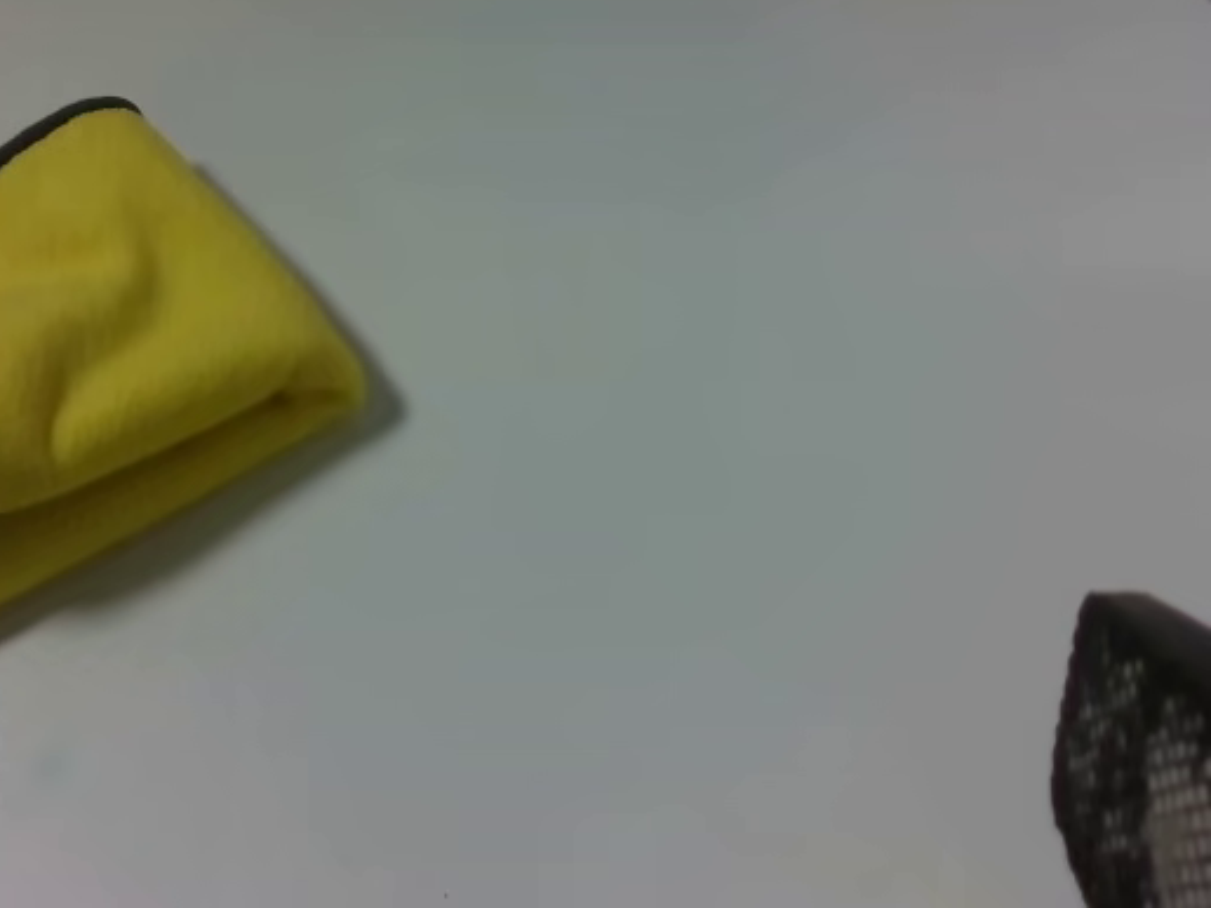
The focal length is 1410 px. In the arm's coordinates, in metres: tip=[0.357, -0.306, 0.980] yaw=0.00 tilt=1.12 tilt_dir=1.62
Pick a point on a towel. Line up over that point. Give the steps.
Towel: at (95, 356)
Spot straight below the gripper: below the picture
Offset right in the picture ≈ -0.128 m
Offset up in the picture ≈ 0.215 m
Picture right, in the arm's axes = (cos(yaw), sin(yaw)) = (cos(0.00), sin(0.00)) = (1.000, 0.000)
Picture up, in the arm's axes = (-sin(yaw), cos(yaw)) = (0.000, 1.000)
Move = offset right × picture right + offset up × picture up = -0.128 × (1.000, 0.000) + 0.215 × (0.000, 1.000) = (-0.128, 0.215) m
Target = tip + move = (0.357, -0.306) + (-0.128, 0.215) = (0.229, -0.091) m
Length of the move = √((-0.128)² + 0.215²) = 0.250 m
Lined up before moving (within 0.02 m)? 0.250 ≥ 0.02, so no
